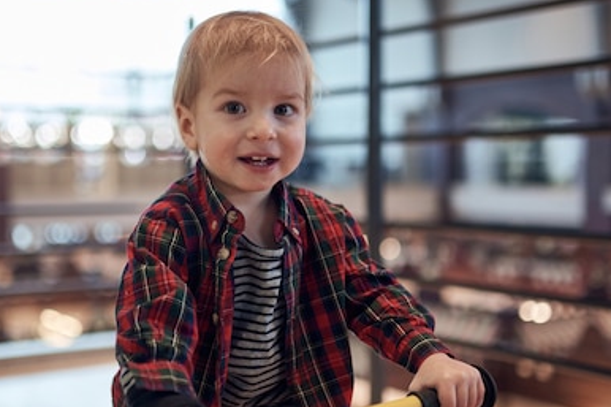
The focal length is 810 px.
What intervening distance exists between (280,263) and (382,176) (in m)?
1.05

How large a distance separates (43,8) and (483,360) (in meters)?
4.77

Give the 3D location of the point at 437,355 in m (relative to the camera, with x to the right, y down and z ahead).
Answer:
(0.16, 0.18, 0.98)

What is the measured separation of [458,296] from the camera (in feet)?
36.2

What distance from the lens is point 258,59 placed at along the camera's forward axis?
1.00m

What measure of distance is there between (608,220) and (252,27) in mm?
10890

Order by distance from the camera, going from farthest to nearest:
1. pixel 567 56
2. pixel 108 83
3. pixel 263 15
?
pixel 567 56 > pixel 108 83 > pixel 263 15

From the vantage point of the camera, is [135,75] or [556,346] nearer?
[135,75]

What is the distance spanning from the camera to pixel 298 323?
110 cm

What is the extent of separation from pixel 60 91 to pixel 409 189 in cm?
1054

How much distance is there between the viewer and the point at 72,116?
11.7 feet

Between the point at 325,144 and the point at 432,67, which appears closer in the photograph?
the point at 325,144

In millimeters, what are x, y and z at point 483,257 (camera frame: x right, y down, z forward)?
(2497, 756, 11494)

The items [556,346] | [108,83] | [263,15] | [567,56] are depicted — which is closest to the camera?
[263,15]

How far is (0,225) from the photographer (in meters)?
9.59

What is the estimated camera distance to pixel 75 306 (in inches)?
470

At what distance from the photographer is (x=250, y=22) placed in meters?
1.03

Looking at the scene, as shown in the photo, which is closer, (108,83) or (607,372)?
(607,372)

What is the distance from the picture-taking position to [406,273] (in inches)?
92.8

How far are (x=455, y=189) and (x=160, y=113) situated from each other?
10479 mm

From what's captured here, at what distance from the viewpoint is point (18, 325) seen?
11.2m

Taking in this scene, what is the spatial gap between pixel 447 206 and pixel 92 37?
412 inches

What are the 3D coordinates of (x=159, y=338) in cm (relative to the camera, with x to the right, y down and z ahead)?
(-16, 15, 90)
